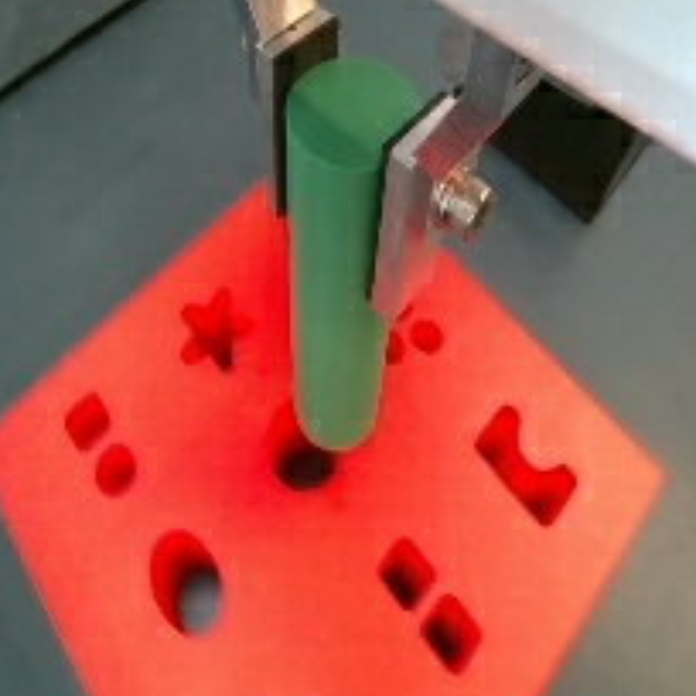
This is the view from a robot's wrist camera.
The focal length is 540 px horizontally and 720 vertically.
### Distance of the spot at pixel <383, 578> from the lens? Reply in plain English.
The spot at pixel <383, 578> sits 24.7 cm from the camera.

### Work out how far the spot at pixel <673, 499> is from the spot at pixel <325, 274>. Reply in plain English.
The real-world distance between the spot at pixel <673, 499> and the spot at pixel <325, 274> is approximately 25.1 cm.

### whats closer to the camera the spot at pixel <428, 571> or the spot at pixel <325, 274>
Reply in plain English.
Looking at the spot at pixel <428, 571> and the spot at pixel <325, 274>, what sits nearer the lens is the spot at pixel <325, 274>.

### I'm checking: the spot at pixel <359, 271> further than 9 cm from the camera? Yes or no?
Yes.

